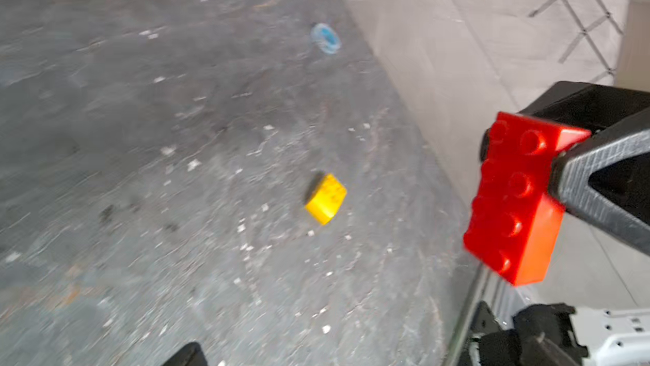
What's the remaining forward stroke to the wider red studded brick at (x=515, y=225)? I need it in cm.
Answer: 4.6 cm
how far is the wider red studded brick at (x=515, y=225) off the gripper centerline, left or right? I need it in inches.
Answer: right: 2.2 in
